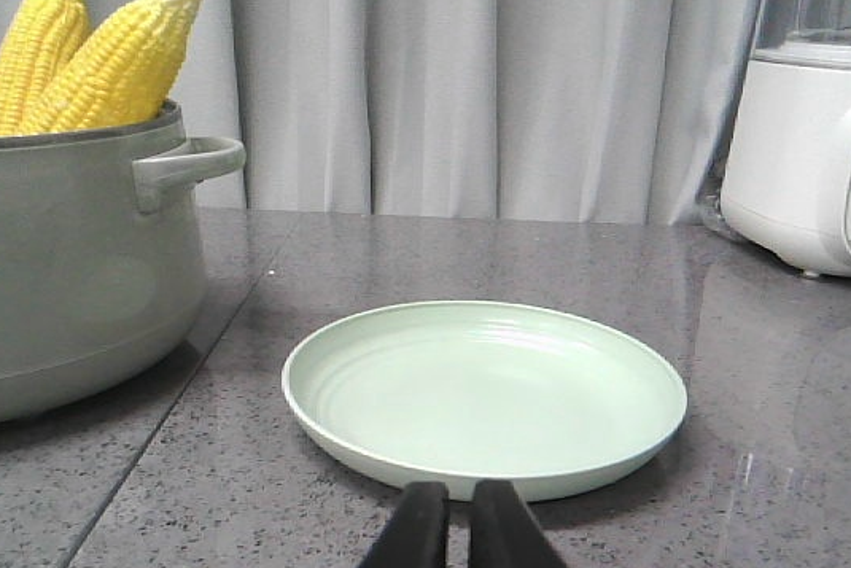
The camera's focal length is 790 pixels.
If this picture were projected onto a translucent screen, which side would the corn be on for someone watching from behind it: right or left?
right

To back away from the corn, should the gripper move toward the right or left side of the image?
right

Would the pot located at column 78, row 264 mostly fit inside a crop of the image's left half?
yes

